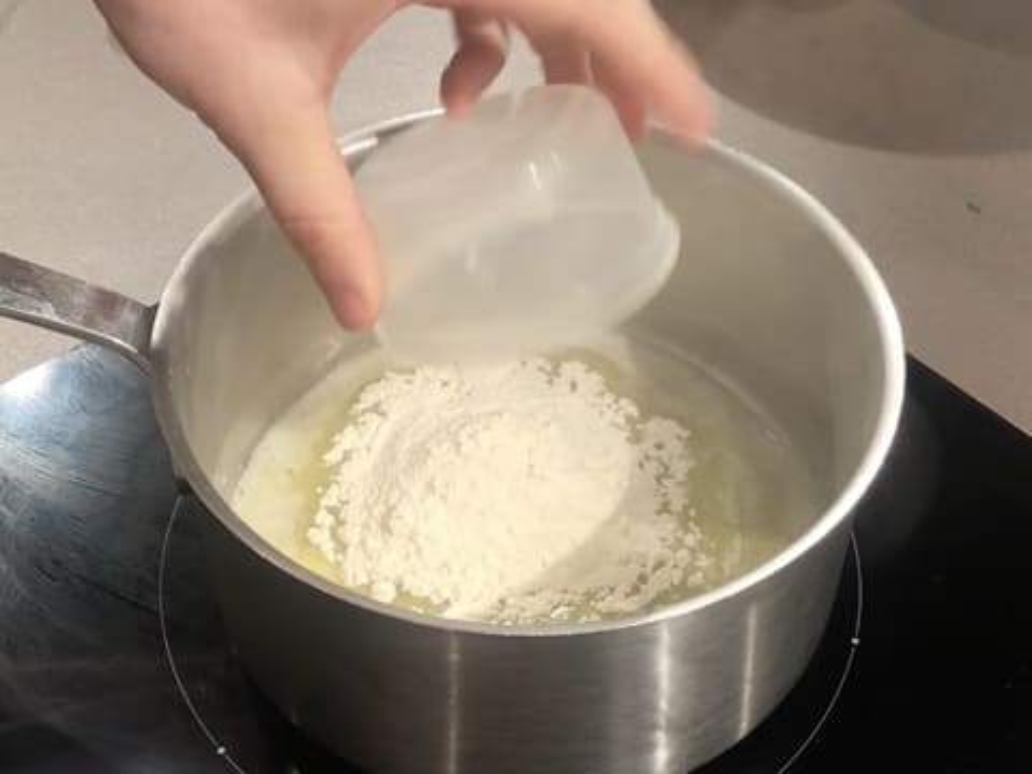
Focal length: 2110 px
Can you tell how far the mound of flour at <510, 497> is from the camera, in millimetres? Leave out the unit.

513

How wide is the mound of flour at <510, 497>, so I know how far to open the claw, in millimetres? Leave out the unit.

89

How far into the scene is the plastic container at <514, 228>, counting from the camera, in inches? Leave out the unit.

19.0

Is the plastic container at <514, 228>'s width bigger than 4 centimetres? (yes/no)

yes

